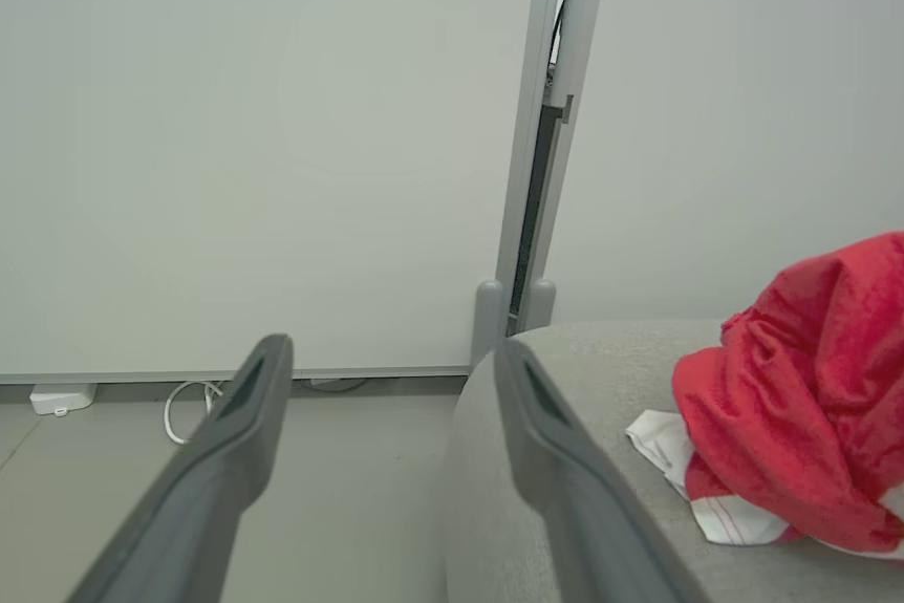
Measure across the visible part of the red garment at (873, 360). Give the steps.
Real span ≈ 14.8 cm
Edges: (873, 238), (873, 553)
Span in pixels = 553 - 238 = 315 px
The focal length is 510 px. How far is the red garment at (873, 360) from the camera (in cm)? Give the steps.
Depth = focal length * real span / span in pixels = 510 * 14.8 / 315 = 24.0 cm
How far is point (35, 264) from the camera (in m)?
0.721
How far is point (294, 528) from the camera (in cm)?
68.8
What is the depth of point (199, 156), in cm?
64.9
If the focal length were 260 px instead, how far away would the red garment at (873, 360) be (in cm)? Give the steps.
Depth = focal length * real span / span in pixels = 260 * 14.8 / 315 = 12.2 cm
